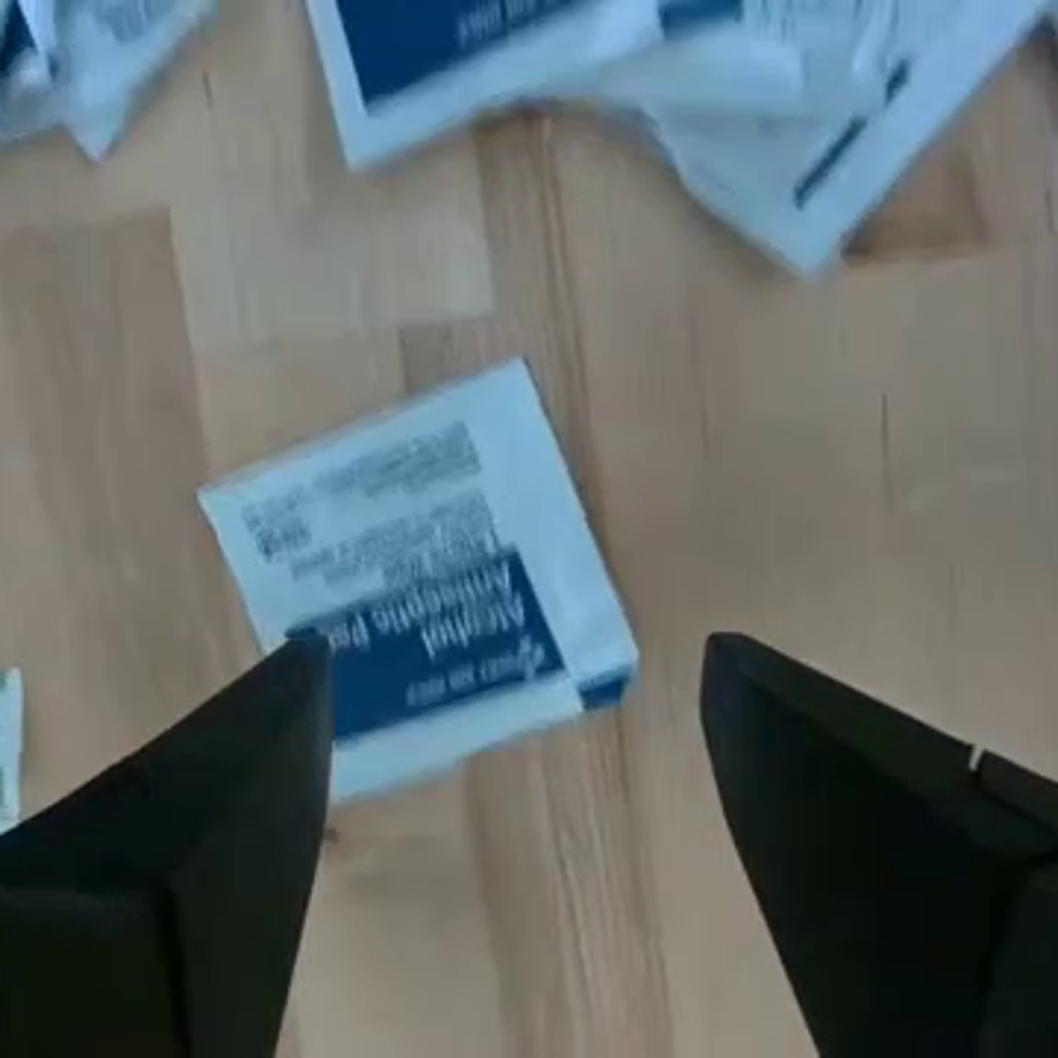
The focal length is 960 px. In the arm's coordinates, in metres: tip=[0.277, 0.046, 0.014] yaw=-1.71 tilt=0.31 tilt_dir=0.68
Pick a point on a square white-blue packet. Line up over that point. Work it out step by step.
Square white-blue packet: at (427, 574)
Where the gripper would land: (561, 634)
Gap right in the picture ≈ -0.019 m
Gap up in the picture ≈ 0.007 m
Picture right, in the arm's axes = (cos(yaw), sin(yaw)) = (cos(-1.71), sin(-1.71)) = (-0.139, -0.990)
Picture up, in the arm's axes = (-sin(yaw), cos(yaw)) = (0.990, -0.139)
Move = gap right * picture right + gap up * picture up = -0.019 * (-0.139, -0.990) + 0.007 * (0.990, -0.139) = (0.010, 0.018) m
New position = tip + move = (0.277, 0.046) + (0.010, 0.018) = (0.287, 0.064) m
Distance to move = sqrt(0.010^2 + 0.018^2) = 0.021 m
Lined up before the move (within 0.02 m)? 0.021 >= 0.02, so no
